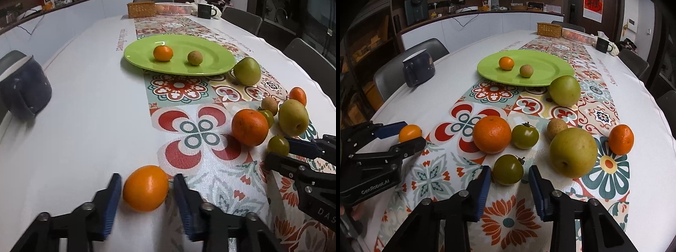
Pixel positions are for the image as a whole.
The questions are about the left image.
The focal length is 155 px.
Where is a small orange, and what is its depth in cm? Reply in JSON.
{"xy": [146, 191], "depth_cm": 9.9}
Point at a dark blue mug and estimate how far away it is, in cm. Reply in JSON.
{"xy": [23, 88], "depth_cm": 16.2}
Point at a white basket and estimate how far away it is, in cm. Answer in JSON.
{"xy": [175, 8], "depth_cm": 66.3}
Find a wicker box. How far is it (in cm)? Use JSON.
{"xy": [141, 9], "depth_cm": 63.7}
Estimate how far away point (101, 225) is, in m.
0.07
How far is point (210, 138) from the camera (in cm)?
15.5
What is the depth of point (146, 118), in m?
0.18
